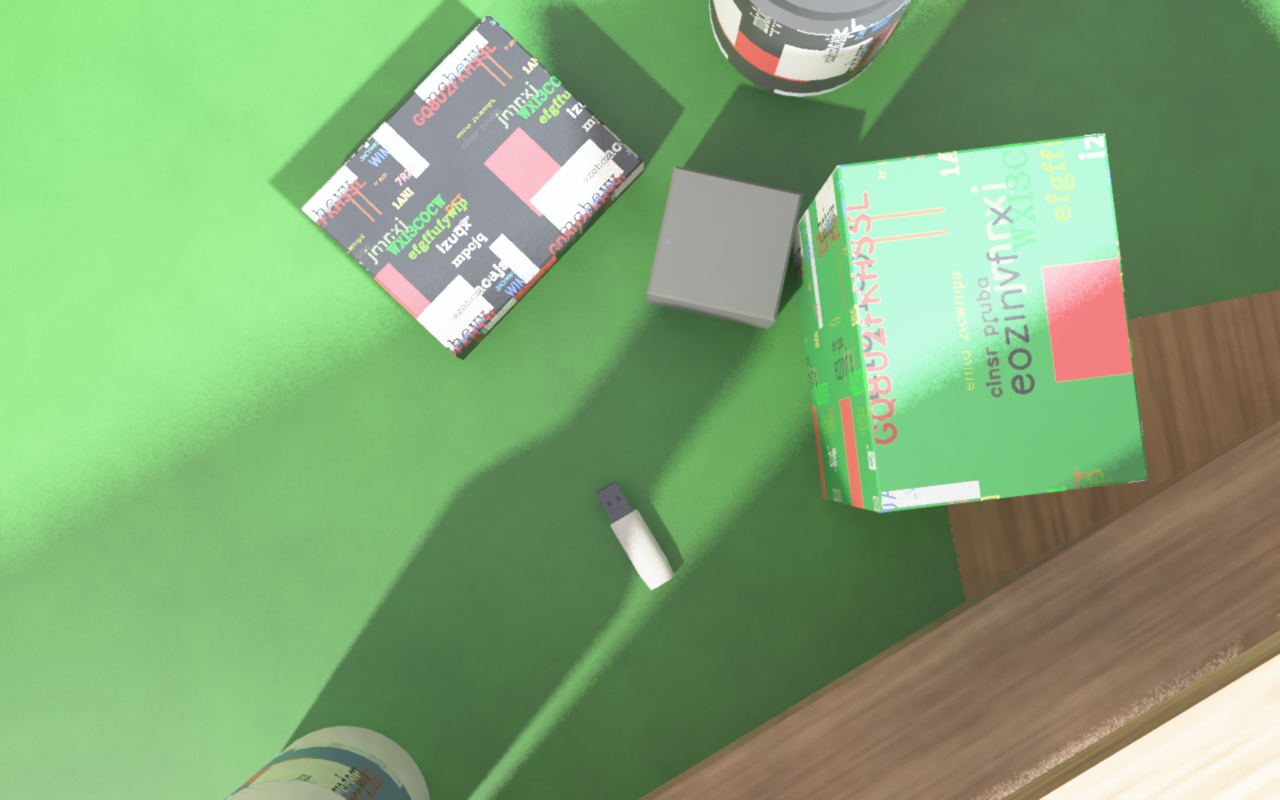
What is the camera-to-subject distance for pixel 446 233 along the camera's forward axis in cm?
67.1

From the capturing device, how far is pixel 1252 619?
67.8cm

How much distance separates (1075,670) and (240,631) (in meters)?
0.285

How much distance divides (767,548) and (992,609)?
0.079 meters

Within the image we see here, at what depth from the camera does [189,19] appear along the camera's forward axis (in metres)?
0.702

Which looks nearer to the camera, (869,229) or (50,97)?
(869,229)

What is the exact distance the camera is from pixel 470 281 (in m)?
0.671

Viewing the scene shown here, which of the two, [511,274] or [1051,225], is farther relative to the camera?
[511,274]

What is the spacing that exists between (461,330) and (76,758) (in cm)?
20.1

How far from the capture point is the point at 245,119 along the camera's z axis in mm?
701

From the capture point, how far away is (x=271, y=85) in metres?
0.701

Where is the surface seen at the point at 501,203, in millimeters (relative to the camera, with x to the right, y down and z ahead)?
(-46, -66, 672)

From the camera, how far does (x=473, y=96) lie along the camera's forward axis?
0.673 metres

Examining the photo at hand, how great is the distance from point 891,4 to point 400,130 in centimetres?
17.6

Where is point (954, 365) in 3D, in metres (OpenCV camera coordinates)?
(0.083, -0.009, 0.531)

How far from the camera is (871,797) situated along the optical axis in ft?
2.219

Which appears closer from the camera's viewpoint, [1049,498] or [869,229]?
[869,229]

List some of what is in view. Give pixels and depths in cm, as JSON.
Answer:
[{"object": "block", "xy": [723, 247], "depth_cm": 65.6}, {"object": "box", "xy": [475, 187], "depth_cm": 67.2}]
